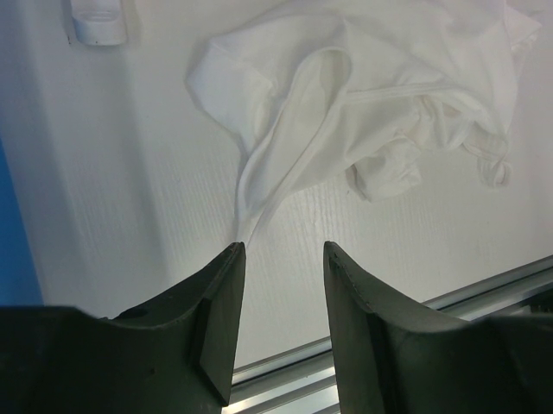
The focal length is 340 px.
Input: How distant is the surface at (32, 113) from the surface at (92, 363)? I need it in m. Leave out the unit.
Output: 0.248
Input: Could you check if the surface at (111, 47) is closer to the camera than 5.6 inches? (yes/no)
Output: No.
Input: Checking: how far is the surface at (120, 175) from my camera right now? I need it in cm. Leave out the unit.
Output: 24.4
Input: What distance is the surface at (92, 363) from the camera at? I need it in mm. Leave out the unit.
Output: 40
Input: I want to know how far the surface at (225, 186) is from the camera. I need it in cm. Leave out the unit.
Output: 26.7
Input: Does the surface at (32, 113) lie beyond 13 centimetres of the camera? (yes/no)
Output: Yes.
